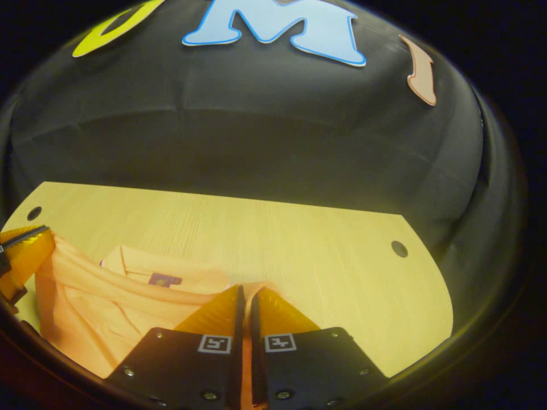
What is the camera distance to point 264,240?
266mm

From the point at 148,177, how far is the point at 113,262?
0.772ft

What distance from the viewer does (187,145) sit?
29.8cm

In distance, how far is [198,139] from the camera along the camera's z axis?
295mm

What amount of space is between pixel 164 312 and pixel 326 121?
0.412 metres

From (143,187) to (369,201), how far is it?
1.793 feet

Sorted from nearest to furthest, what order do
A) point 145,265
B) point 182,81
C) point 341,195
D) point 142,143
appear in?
point 145,265 < point 182,81 < point 142,143 < point 341,195

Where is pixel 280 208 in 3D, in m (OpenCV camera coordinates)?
(0.014, 0.008, 0.344)

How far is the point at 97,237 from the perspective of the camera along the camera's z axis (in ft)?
0.562

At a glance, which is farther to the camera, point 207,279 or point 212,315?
point 207,279

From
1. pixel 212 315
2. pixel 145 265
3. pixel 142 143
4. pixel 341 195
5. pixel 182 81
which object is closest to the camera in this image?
pixel 212 315

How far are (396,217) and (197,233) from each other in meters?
0.501

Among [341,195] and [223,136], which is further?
[341,195]

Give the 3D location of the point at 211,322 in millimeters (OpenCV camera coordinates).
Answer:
(-32, 76, 79)

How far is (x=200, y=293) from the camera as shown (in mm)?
173

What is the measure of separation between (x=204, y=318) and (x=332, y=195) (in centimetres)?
38.1

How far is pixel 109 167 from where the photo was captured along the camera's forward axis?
0.923 feet

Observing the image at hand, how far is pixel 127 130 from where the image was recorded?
247 millimetres

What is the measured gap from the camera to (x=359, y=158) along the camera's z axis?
35.6 cm

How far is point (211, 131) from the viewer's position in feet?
0.951

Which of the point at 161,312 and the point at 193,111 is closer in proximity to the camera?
the point at 161,312

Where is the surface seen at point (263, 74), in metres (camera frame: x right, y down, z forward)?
(-0.005, -0.258, 0.238)

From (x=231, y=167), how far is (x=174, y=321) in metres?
0.303
